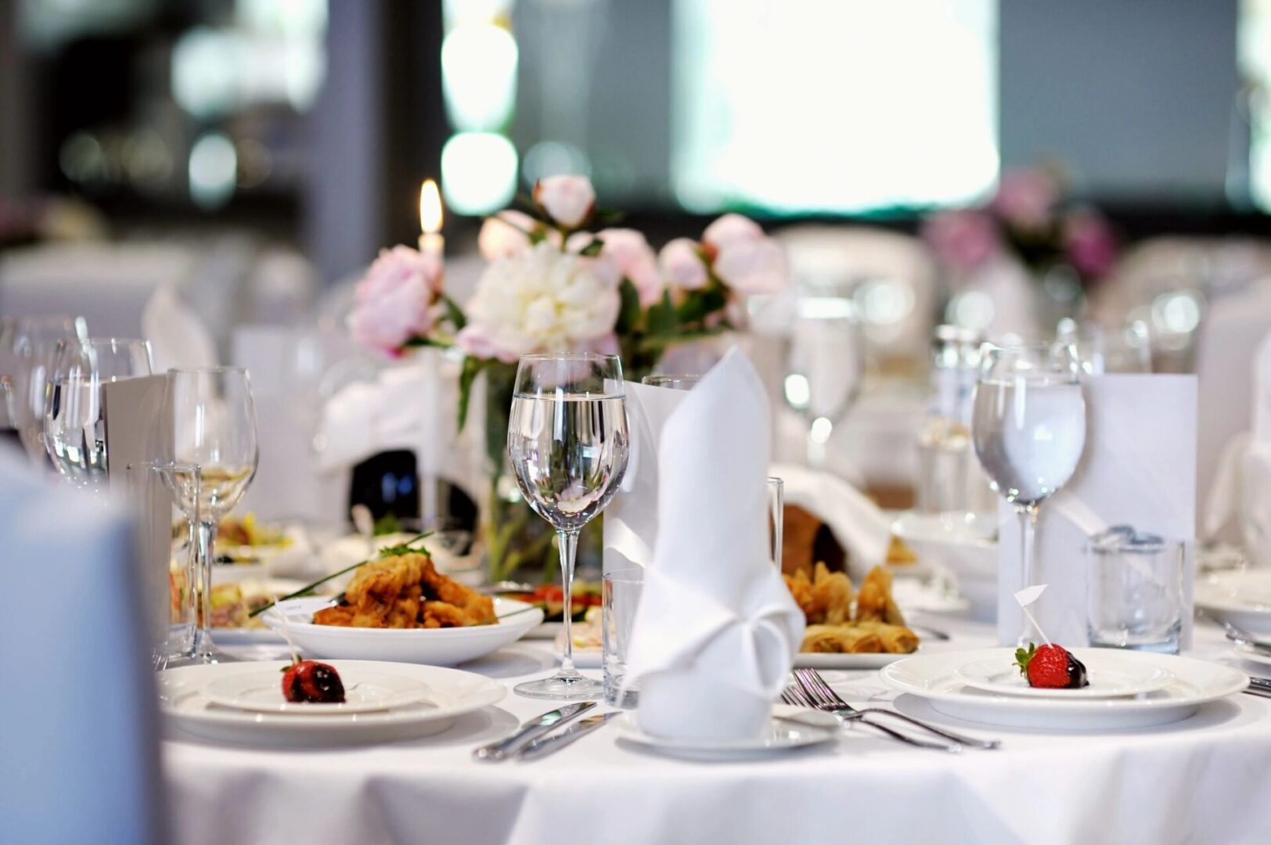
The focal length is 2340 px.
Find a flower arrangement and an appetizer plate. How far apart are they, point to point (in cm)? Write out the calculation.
Flower arrangement: pixel (559, 313), depth ≈ 185.5 cm
Appetizer plate: pixel (1055, 710), depth ≈ 145.3 cm
Gap in the image plane ≈ 41.7 cm
Depth gap = 185.5 - 145.3 = 40.2 cm
Straight-line distance = √(gap in the image plane² + depth gap²) = √(41.7² + 40.2²) = 57.9 cm
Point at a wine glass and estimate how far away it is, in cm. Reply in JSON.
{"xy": [568, 466], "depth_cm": 153.5}
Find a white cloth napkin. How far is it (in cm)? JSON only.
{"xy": [712, 572], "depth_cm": 140.7}
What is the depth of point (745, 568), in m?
1.415
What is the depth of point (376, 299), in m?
1.927
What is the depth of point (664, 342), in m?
1.956
